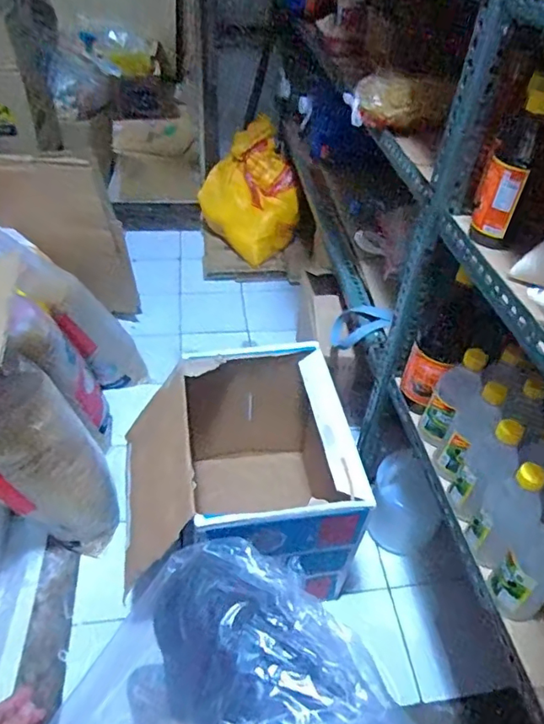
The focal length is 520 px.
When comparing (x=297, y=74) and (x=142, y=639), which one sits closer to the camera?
(x=142, y=639)

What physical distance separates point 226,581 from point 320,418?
384 millimetres

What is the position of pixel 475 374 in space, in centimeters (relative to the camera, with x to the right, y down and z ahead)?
(28.2, 1.8, 71.3)

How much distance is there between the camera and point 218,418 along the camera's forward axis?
1.06 m

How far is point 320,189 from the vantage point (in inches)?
58.29

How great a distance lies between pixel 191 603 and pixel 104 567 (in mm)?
542

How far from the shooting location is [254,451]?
3.843 feet

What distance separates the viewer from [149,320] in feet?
5.17

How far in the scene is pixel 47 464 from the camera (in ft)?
2.91

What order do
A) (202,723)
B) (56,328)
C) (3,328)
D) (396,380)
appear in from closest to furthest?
(202,723) → (3,328) → (396,380) → (56,328)

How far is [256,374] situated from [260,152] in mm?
1014

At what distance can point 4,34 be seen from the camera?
127.8cm

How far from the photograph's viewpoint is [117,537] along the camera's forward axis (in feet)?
3.49

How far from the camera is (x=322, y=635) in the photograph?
52.9 cm

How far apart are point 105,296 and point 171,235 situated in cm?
46.4

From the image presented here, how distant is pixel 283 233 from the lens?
5.827 ft

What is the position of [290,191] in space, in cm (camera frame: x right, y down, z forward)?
(6.3, -57.2, 174.5)

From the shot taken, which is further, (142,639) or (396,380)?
(396,380)

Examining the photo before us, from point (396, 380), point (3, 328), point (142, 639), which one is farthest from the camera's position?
point (396, 380)

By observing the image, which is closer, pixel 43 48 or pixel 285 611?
pixel 285 611

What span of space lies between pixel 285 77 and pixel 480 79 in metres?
1.23

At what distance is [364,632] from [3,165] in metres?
1.22

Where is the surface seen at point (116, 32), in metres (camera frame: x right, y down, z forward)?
(-0.695, -1.481, 2.357)
